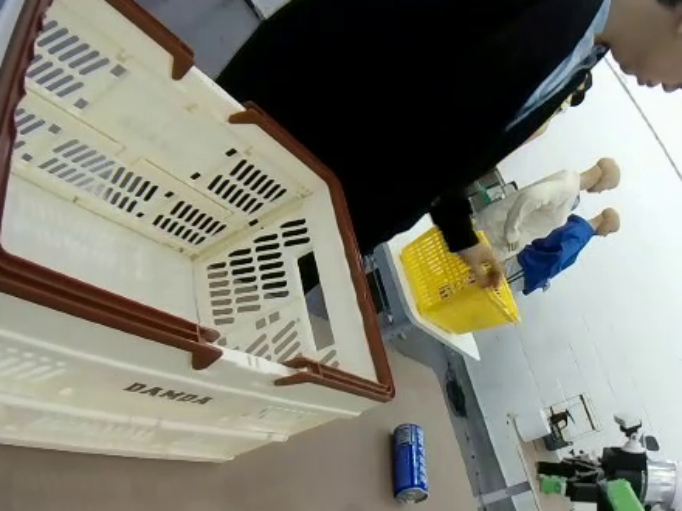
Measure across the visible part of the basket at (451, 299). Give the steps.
Real span ≈ 32.7 cm
Edges: (403, 251), (497, 324)
Span in the image = √((497 − 403)² + (324 − 251)²) = 119 px
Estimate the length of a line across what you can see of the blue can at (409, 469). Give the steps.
Real span ≈ 13.2 cm
Edges: (409, 425), (409, 502)
Span in the image = 502 − 425 = 77 px
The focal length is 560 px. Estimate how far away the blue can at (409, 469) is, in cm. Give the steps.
Distance from the camera = focal length × real span / span in the image = 560 × 13.2 / 77 = 96.0 cm
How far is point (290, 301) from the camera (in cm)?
55.5
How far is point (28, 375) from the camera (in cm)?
24.9
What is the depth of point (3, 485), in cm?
30.9
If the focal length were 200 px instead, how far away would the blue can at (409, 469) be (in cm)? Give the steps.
Distance from the camera = focal length × real span / span in the image = 200 × 13.2 / 77 = 34.3 cm
